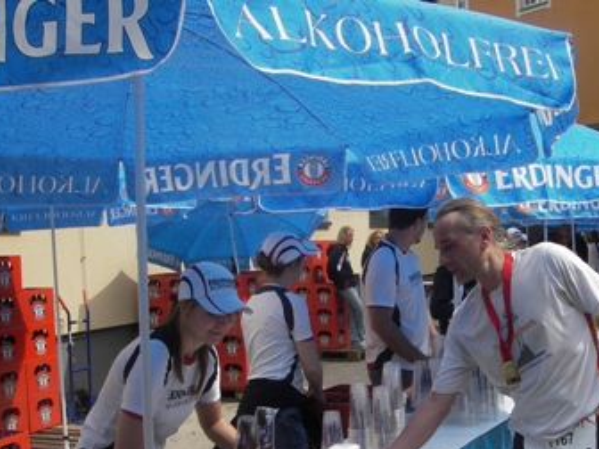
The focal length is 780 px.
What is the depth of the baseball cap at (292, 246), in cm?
350.0
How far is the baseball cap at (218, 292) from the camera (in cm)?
262.0
